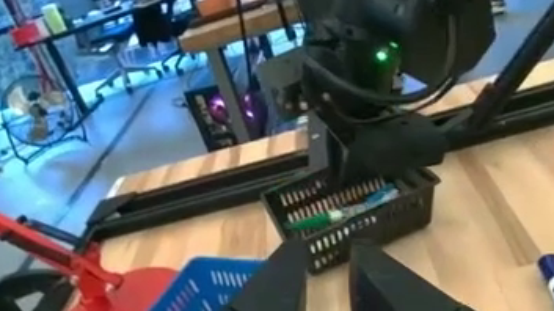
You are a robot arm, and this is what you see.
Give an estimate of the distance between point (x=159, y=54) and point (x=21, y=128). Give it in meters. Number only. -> 1.26
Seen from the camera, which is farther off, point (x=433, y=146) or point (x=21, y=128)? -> point (x=21, y=128)
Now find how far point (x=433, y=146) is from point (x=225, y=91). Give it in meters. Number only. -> 1.59
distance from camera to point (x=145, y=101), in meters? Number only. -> 4.36
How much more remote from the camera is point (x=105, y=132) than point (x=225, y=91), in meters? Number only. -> 2.04
